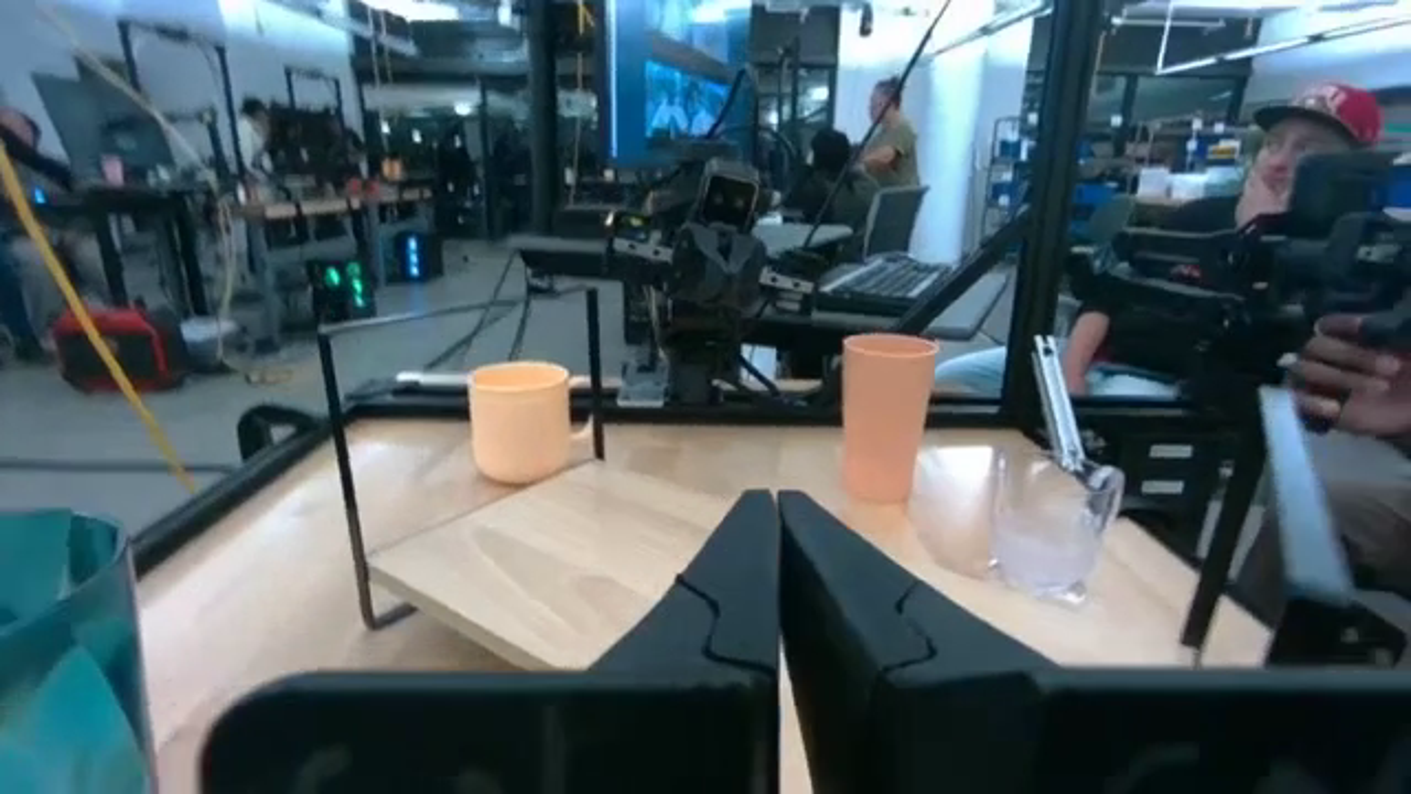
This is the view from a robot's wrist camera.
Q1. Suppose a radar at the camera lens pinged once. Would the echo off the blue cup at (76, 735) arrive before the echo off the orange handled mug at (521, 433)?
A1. yes

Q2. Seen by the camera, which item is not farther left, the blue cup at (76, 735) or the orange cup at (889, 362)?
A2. the orange cup

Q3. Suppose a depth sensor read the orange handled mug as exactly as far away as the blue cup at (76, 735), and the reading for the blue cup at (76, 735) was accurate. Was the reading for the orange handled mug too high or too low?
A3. too low

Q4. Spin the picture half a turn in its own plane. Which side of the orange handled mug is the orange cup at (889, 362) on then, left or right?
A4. left

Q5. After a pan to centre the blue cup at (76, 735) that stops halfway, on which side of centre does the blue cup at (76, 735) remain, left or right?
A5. left

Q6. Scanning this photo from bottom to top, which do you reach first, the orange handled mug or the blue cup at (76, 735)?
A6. the blue cup

